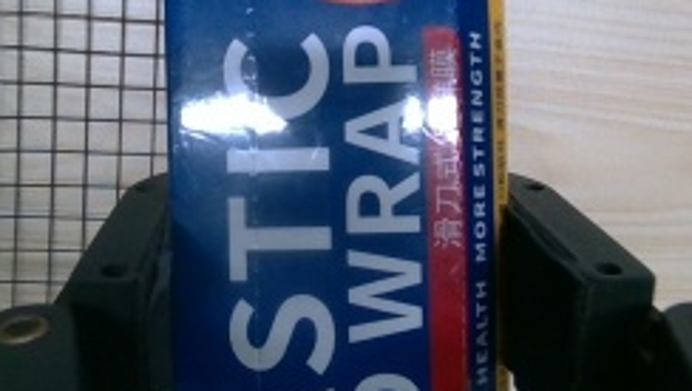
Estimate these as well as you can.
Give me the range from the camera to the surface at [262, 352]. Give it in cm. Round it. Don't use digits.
Seven centimetres
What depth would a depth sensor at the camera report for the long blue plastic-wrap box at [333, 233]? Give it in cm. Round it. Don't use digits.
Seven centimetres
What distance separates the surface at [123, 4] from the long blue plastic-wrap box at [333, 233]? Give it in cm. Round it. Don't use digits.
Nineteen centimetres
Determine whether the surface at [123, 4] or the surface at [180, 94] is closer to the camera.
The surface at [180, 94]
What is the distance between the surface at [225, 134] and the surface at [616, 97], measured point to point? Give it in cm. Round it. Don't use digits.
Twenty-four centimetres
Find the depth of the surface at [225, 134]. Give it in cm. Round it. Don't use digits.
Seven centimetres
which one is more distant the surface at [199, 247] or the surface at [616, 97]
The surface at [616, 97]
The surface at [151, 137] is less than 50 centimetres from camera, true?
Yes
